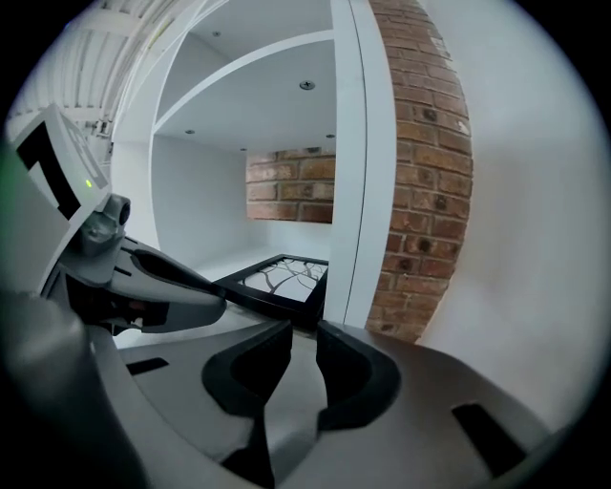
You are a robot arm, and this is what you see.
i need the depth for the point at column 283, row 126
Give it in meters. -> ~0.189 meters
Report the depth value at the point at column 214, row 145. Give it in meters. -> ~0.228 meters
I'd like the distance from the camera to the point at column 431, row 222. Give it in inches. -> ~11.5 inches
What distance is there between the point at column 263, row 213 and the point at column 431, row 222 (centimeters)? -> ~48.3 centimeters
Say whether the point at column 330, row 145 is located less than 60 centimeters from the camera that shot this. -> Yes
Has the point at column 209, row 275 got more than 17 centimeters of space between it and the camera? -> Yes
